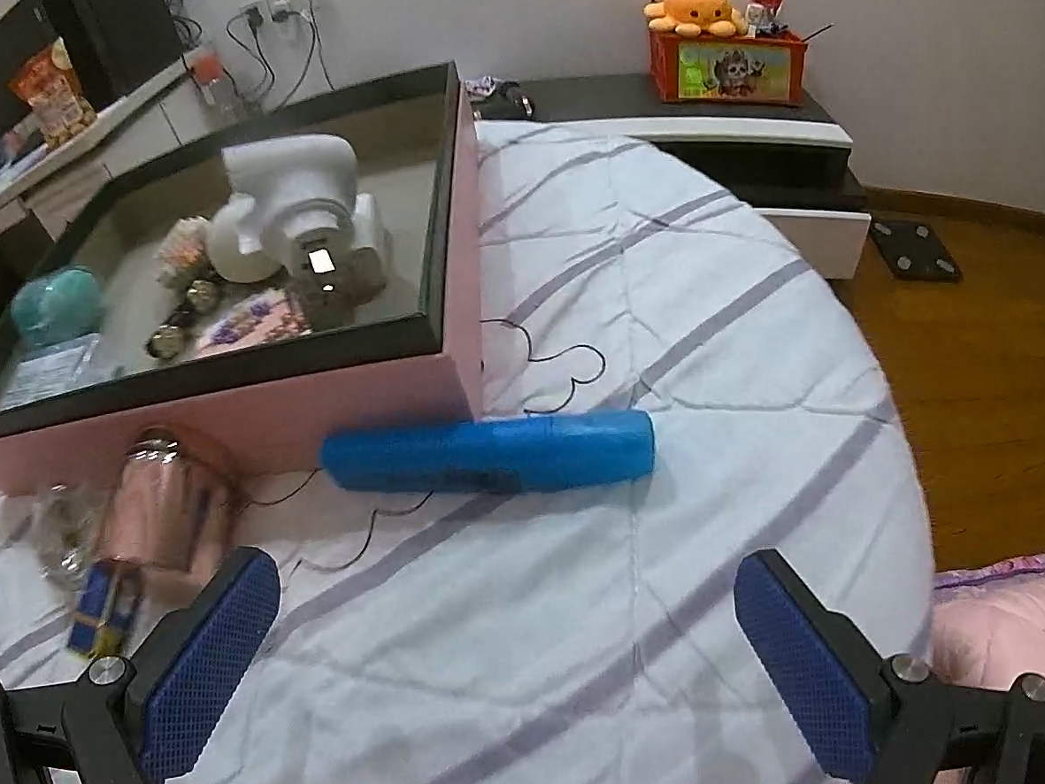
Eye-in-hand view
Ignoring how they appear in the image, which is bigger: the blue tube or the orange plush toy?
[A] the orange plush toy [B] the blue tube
A
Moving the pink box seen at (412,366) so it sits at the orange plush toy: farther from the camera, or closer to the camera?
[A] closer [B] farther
B
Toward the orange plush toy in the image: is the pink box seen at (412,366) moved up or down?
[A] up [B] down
A
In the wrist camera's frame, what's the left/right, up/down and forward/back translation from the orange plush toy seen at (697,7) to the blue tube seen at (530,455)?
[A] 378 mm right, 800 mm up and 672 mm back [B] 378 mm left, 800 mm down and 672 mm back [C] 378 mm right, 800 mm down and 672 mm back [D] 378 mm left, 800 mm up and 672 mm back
B
